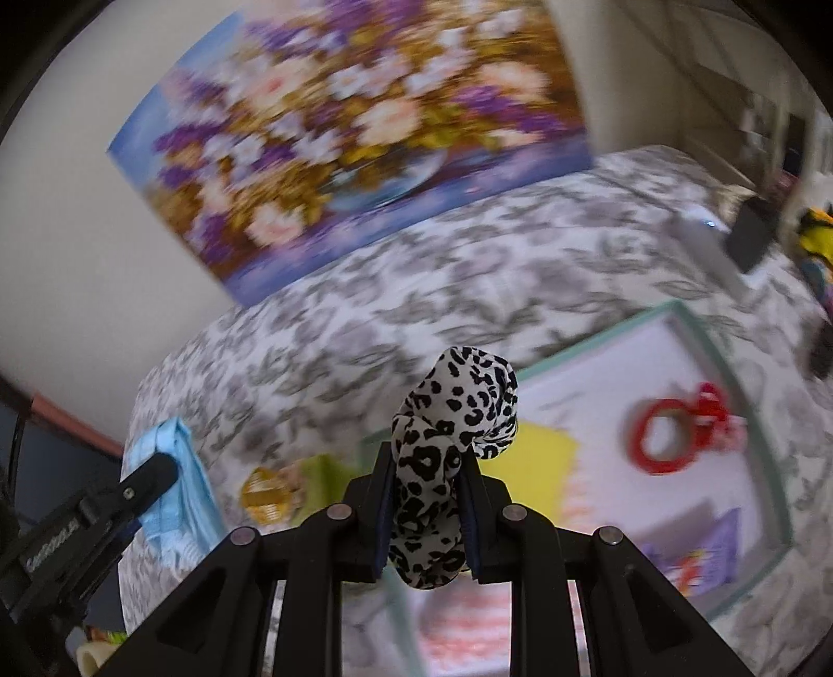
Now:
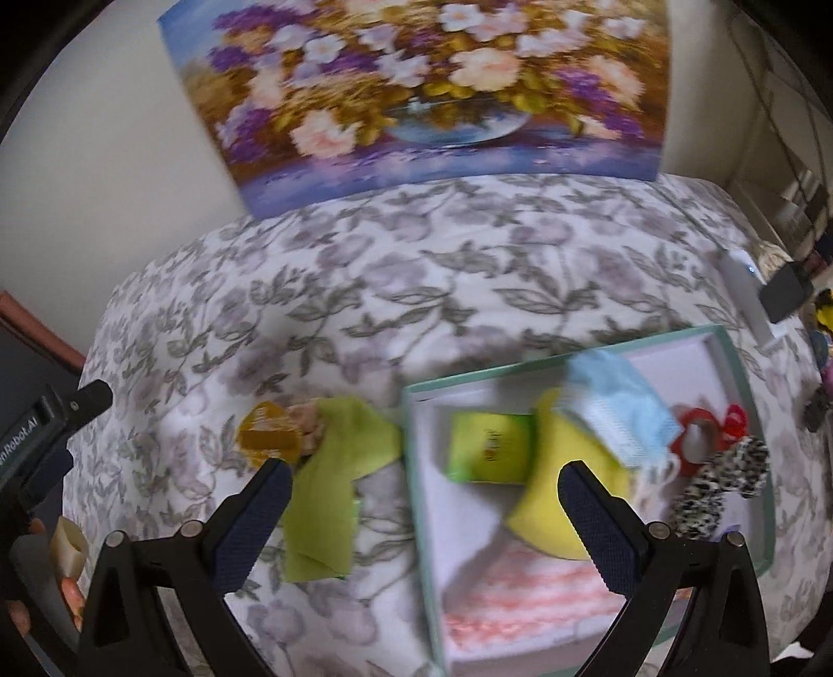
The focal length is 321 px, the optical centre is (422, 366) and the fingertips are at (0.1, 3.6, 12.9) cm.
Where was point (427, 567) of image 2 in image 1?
[400, 595]
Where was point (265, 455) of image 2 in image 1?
[262, 511]
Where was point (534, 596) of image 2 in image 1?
[490, 616]
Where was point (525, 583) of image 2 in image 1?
[478, 603]
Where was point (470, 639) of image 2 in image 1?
[446, 657]
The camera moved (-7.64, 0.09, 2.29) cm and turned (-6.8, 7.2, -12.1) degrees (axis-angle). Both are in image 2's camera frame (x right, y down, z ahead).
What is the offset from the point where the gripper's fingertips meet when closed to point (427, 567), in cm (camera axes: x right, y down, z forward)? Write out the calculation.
Same point in image 1: (400, 595)
Lens distortion: too large to triangulate
Depth by eye ≈ 17.2 cm
Right of the camera ≈ 0.3 cm
Down from the camera ≈ 12.6 cm
Offset = (right, down, depth) − fingertips = (0.3, 12.6, 17.2) − (0.1, 3.6, 12.9) = (0.2, 9.0, 4.3) cm
Between the fingers? no
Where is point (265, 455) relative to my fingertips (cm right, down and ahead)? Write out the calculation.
Same point in image 1: (262, 511)
Lens distortion: too large to triangulate
Depth by eye ≈ 20.5 cm
Right of the camera ≈ -11.3 cm
Down from the camera ≈ 6.4 cm
Offset = (right, down, depth) − fingertips = (-11.3, 6.4, 20.5) − (0.1, 3.6, 12.9) = (-11.4, 2.8, 7.6) cm
Between the fingers? no
